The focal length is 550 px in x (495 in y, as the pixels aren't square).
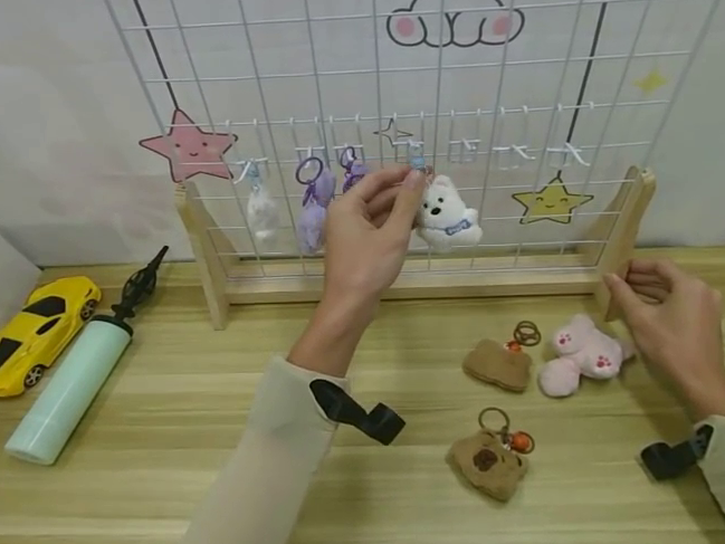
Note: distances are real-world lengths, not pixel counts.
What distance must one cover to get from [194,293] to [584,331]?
1.513ft

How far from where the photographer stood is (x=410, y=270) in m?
0.64

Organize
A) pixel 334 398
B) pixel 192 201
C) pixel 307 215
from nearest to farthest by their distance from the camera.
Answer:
pixel 334 398 < pixel 307 215 < pixel 192 201

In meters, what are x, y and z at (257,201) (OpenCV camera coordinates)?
(-0.102, -0.076, 0.523)

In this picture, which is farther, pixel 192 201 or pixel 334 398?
pixel 192 201

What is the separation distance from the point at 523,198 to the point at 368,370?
27.8 centimetres

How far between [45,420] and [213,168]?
325mm

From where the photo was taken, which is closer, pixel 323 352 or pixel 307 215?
pixel 323 352

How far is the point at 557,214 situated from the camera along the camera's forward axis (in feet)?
2.09

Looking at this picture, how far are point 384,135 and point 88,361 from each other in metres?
0.40

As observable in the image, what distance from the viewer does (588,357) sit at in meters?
0.56

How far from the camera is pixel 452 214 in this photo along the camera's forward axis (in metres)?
0.46

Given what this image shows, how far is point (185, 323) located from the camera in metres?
0.66

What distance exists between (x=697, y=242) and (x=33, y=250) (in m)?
0.84

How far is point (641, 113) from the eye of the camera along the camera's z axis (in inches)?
20.78

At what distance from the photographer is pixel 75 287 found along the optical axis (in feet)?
2.17

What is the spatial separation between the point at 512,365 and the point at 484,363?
0.093 feet

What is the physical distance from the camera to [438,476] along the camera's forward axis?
0.53m

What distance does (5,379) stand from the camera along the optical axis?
57.9cm

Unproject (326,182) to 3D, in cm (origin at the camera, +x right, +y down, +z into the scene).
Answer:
(-3.4, -9.3, 50.5)

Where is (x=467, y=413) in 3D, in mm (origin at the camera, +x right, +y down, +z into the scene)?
(106, 158, 571)

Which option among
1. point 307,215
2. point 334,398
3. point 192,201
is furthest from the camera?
point 192,201

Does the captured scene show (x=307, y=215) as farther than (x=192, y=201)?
No
